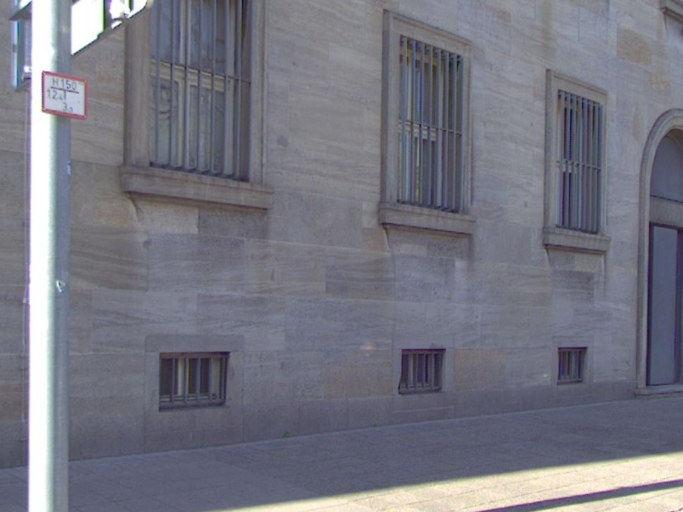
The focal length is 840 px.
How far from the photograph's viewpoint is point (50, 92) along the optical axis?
13.6 feet

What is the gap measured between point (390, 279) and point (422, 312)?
0.69 meters

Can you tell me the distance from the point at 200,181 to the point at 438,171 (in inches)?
138

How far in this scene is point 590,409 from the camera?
1180cm

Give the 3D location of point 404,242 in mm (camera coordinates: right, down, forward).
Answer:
(741, -146, 10165)

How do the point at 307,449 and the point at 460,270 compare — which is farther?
the point at 460,270

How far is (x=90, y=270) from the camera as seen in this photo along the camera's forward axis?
7335mm

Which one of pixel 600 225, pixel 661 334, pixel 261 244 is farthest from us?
pixel 661 334

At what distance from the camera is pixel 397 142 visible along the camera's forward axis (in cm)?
1005

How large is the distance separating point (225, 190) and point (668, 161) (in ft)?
32.3

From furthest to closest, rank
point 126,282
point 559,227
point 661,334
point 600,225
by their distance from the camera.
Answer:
point 661,334 > point 600,225 > point 559,227 > point 126,282

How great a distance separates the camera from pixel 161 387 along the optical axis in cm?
803

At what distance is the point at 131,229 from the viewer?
7.64m

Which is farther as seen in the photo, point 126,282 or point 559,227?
point 559,227

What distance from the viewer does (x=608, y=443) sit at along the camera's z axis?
9247mm

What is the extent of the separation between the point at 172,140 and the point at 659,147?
969 cm

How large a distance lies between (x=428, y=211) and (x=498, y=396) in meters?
2.72

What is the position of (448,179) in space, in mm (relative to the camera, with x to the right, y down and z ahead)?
(1329, -919, 10838)

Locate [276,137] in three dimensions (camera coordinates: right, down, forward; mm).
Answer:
(-689, -1180, 8864)

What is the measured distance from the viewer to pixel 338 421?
926cm

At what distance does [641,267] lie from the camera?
14.1 m

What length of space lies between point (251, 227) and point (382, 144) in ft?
7.21
